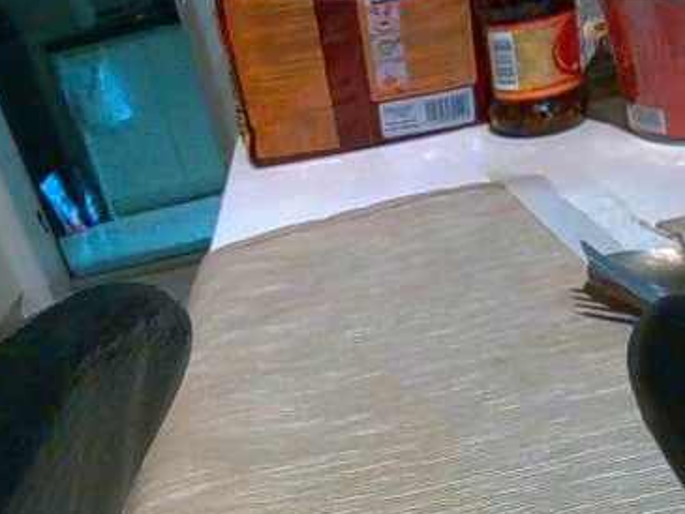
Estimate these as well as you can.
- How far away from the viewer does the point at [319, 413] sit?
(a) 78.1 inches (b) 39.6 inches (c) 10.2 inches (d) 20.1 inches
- c
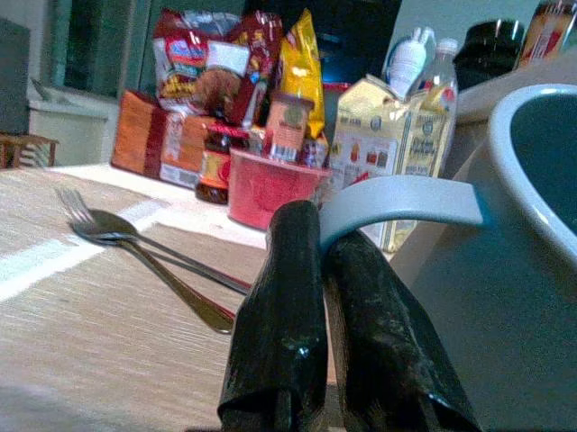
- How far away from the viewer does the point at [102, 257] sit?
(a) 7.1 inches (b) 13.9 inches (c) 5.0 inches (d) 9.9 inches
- d
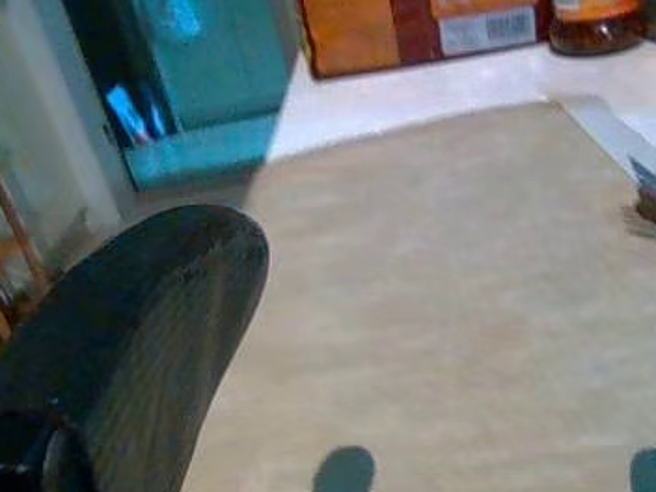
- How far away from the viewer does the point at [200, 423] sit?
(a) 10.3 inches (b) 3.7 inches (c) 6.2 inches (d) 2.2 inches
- b
